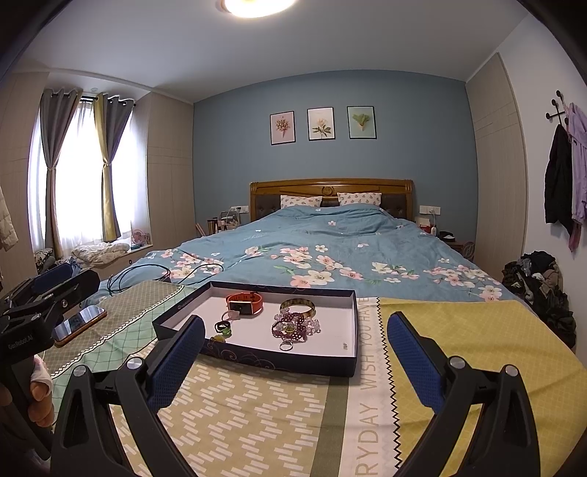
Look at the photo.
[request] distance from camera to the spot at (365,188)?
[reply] 2.170 m
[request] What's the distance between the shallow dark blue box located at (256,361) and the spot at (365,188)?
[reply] 2.222 m
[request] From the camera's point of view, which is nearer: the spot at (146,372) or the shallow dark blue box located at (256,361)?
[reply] The spot at (146,372)
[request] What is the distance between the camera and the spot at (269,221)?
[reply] 1.963 m
